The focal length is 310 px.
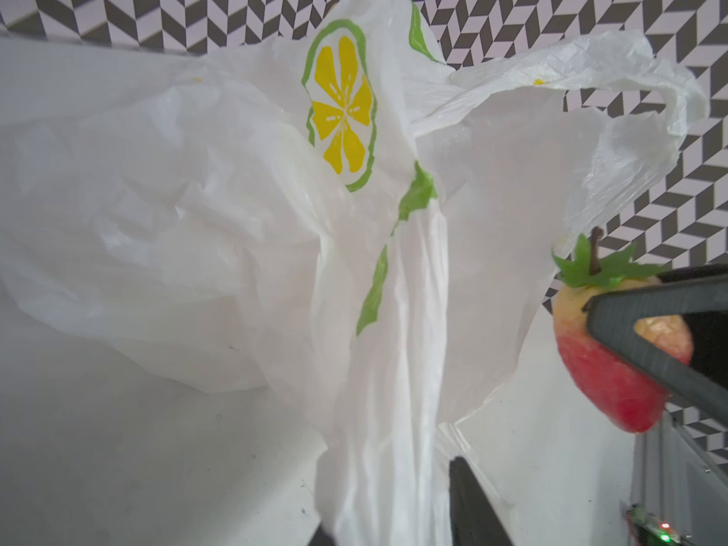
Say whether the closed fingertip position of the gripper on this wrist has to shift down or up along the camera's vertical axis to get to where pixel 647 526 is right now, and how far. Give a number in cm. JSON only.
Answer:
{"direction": "down", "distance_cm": 19.2}

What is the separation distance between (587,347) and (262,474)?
0.194 m

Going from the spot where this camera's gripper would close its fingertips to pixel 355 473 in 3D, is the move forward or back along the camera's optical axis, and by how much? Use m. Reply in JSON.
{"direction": "back", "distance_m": 0.028}

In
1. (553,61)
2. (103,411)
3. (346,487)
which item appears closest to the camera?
(346,487)

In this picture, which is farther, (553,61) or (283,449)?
(283,449)

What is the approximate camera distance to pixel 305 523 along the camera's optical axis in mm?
184

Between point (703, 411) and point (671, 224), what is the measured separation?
0.416 m

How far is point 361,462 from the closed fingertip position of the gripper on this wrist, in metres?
0.035

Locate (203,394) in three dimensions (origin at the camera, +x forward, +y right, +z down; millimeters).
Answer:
(204, -101, 74)

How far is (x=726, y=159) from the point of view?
311 millimetres

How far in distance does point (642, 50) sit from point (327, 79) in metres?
0.135

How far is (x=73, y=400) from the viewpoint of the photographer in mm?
180

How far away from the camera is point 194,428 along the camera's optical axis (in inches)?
7.58

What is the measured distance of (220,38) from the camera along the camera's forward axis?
422 millimetres

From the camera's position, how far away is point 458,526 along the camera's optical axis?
0.065 m

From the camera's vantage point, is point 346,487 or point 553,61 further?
point 553,61

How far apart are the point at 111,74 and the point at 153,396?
0.290 m

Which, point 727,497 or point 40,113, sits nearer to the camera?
point 40,113

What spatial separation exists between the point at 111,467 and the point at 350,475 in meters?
0.177

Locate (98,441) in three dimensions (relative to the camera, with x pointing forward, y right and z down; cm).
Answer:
(17.4, -14.0, 8.4)

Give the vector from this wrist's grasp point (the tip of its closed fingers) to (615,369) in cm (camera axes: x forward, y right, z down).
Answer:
(1.7, 8.8, -2.2)

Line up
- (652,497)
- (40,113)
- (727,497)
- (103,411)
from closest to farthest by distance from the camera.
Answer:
(103,411) < (40,113) < (652,497) < (727,497)

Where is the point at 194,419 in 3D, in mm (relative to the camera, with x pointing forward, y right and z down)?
(195, -103, 85)

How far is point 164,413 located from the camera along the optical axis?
0.628 feet

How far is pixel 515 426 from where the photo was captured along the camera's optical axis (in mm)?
292

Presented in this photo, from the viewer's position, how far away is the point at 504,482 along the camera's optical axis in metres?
0.252

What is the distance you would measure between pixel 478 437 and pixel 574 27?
462 mm
